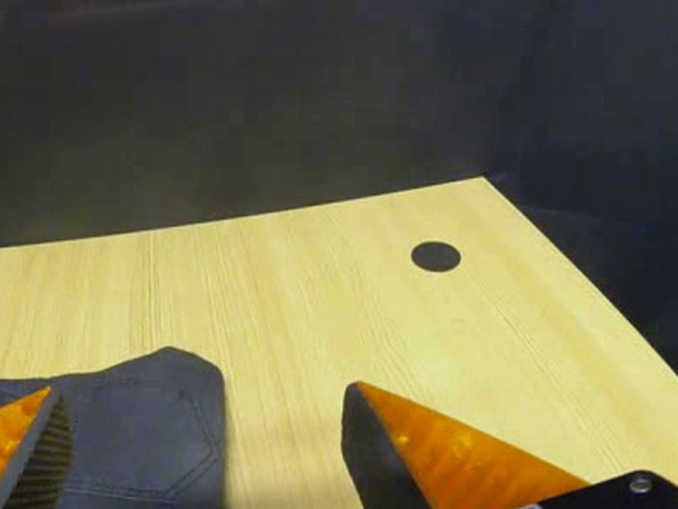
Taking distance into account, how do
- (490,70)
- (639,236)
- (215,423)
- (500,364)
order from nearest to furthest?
(215,423), (500,364), (490,70), (639,236)

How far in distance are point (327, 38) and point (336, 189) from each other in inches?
8.20

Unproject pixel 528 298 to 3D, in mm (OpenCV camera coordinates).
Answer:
(183, 52, 510)

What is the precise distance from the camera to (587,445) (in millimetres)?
368

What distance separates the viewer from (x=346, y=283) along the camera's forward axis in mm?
534

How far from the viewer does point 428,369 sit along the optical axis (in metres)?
0.44

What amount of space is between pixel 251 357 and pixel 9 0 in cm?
42.9

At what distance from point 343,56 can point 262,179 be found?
181 mm

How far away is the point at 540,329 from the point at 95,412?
374 millimetres

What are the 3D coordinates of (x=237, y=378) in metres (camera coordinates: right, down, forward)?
(-0.076, 0.115, 0.433)

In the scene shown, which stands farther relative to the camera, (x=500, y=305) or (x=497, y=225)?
(x=497, y=225)

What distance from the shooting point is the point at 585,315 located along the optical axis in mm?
487

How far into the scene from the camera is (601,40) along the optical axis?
1.911ft

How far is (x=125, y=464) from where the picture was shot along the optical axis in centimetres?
33.2

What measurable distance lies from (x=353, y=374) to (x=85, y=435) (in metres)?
0.21

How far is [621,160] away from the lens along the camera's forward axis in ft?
2.18

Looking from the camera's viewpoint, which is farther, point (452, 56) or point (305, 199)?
point (305, 199)

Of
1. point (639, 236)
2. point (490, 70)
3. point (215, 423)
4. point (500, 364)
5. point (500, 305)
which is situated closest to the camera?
point (215, 423)

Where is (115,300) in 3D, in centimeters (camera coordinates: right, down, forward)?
(-21.5, 5.6, 50.8)

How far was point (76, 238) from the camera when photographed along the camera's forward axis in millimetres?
605

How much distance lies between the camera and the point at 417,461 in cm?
11.9

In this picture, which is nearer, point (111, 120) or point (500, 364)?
point (500, 364)

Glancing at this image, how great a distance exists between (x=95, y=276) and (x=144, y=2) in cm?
32.1
